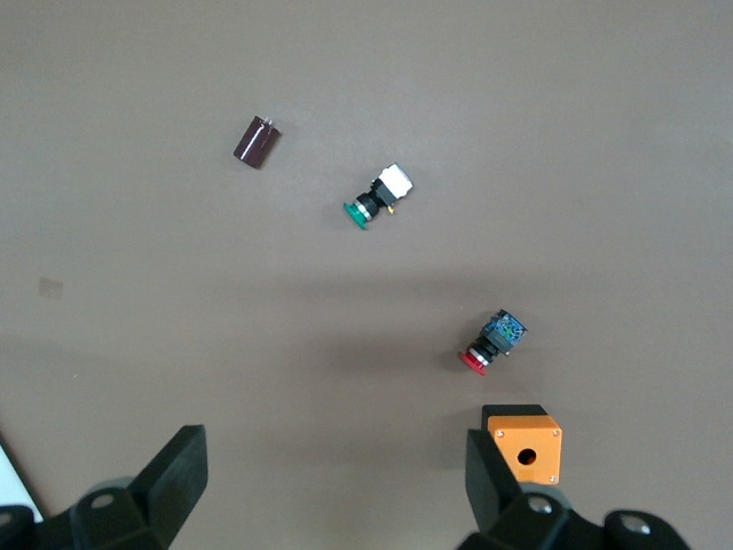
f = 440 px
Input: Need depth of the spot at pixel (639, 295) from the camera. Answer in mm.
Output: About 538 millimetres from the camera.
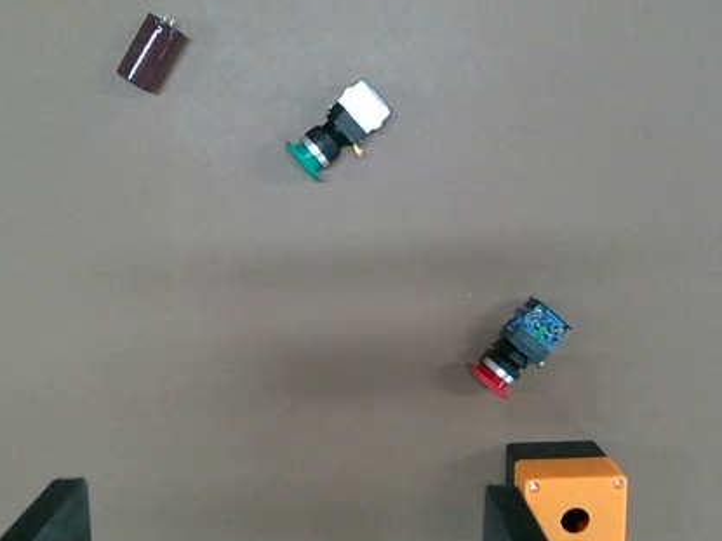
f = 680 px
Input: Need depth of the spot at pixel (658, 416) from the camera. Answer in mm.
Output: About 570 millimetres from the camera.
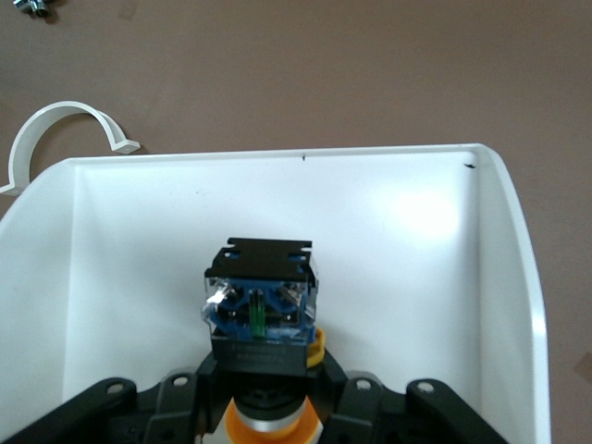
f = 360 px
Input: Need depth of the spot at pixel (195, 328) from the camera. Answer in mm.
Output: About 222 millimetres from the camera.
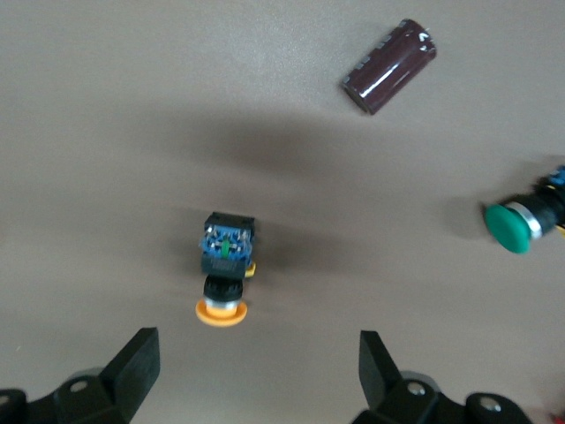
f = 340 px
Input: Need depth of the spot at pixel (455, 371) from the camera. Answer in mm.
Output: About 305 millimetres from the camera.
